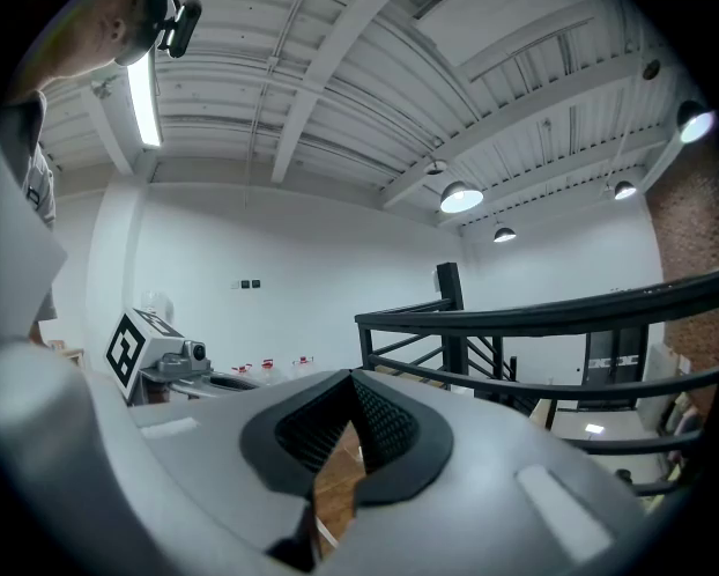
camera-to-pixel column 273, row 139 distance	1.54 m
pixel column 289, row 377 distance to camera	1.91 m
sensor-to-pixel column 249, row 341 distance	1.70 m
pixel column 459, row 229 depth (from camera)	4.89 m
